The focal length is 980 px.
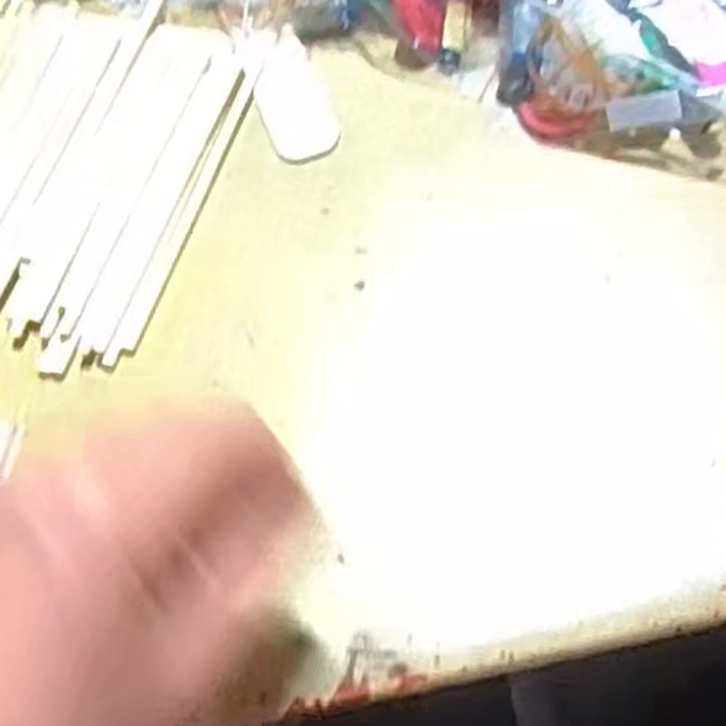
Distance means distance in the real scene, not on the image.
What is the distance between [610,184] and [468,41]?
0.097m

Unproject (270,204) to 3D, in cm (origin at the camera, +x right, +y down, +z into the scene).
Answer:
(-3.8, -6.5, 40.2)

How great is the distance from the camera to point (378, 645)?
0.319 m

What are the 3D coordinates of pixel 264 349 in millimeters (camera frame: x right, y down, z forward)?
(-37, -5, 373)

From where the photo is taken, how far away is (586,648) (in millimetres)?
313

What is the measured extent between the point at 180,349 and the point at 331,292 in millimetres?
62

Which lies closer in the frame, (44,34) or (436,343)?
(436,343)

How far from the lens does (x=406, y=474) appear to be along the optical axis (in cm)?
34.6

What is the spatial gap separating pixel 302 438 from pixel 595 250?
5.29 inches

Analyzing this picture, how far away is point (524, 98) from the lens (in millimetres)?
406

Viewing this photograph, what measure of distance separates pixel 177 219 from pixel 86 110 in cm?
7.2

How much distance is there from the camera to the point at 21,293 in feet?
1.276

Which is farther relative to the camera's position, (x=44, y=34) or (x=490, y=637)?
(x=44, y=34)

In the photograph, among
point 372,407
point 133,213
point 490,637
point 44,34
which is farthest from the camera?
point 44,34

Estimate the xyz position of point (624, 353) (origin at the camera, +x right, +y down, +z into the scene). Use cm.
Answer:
(9.6, -0.3, 35.6)

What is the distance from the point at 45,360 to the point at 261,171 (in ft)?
0.380

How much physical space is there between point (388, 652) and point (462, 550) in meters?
0.041

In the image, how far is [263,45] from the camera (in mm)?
440

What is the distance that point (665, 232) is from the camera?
37.6 cm

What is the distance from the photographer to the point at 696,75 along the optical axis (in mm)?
371

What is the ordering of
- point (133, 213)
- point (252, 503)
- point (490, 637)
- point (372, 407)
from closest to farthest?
1. point (252, 503)
2. point (490, 637)
3. point (372, 407)
4. point (133, 213)

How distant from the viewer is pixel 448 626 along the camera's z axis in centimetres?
31.8

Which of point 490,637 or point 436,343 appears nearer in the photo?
point 490,637
